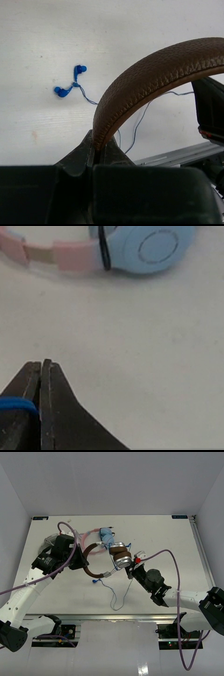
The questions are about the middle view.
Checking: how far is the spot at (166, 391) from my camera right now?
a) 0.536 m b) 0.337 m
b
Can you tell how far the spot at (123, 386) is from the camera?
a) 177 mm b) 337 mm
b
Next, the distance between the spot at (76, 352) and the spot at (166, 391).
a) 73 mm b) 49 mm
a
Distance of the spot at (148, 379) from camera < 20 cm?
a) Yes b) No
b
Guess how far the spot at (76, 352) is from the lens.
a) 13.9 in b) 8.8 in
a
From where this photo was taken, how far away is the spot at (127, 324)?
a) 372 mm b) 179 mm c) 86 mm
a
